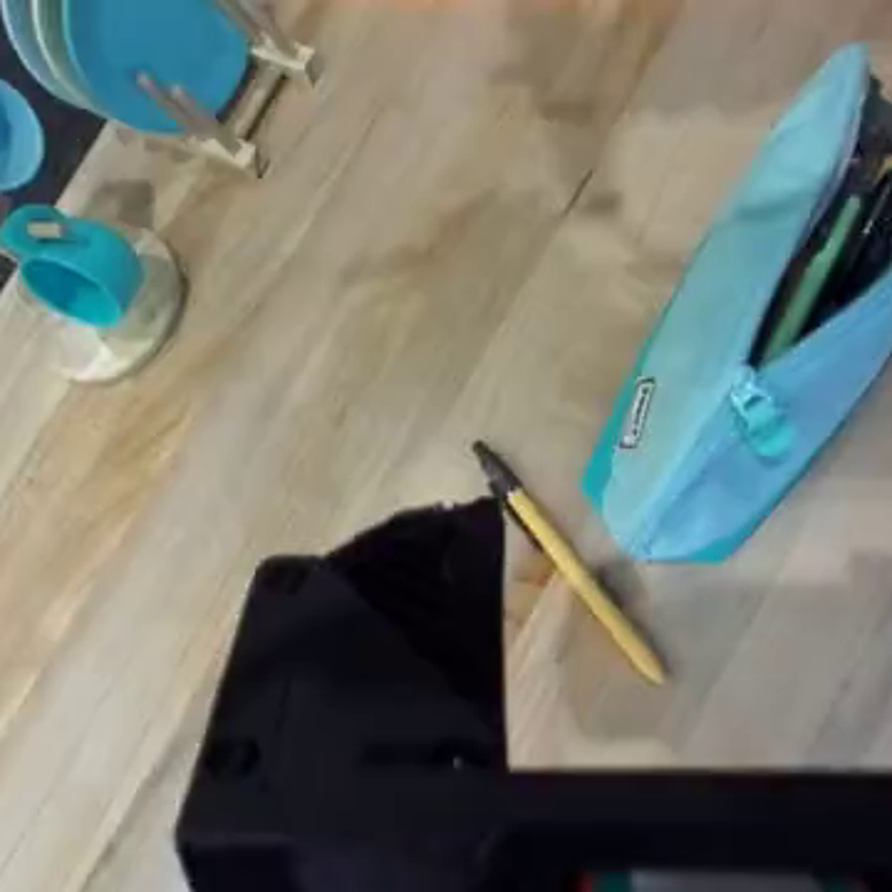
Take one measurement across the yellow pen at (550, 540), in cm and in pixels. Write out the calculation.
True size: about 14.7 cm
Edge pixels: (473, 444), (663, 680)
Size in pixels = sqrt((663 - 473)^2 + (680 - 444)^2) = 303 px
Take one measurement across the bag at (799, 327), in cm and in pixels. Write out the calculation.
True size: about 9.1 cm
Edge pixels: (692, 259), (876, 377)
Size in pixels = sqrt((876 - 692)^2 + (377 - 259)^2) = 219 px
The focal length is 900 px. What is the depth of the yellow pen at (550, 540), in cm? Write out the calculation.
Distance = focal length * true size / size in pixels = 900 * 14.7 / 303 = 43.7 cm
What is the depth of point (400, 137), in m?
0.52
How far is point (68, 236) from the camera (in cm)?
45.4
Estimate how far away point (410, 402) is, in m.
0.48
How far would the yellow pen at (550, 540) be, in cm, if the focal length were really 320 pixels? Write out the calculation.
Distance = focal length * true size / size in pixels = 320 * 14.7 / 303 = 15.5 cm
